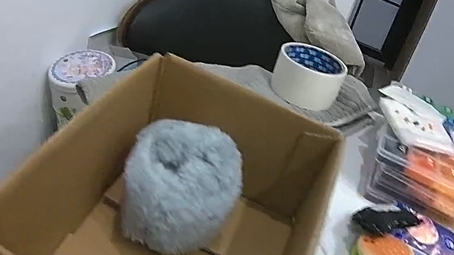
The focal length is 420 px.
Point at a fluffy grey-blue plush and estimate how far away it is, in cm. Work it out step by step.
Position in the image: (181, 190)
Edges: (123, 178), (238, 199)
Size in pixels = sqrt((238 - 123)**2 + (199 - 178)**2) = 117 px
Real size ~ 7.6 cm
Depth = focal length * real size / size in pixels = 420 * 7.6 / 117 = 27.3 cm
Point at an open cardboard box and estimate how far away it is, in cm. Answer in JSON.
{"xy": [39, 195], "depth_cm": 21.1}
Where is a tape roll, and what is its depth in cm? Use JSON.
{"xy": [307, 75], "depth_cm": 47.3}
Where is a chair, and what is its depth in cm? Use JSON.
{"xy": [203, 16], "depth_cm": 85.6}
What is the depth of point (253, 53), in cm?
88.0
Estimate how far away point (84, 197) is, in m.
0.273
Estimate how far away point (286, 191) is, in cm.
33.9
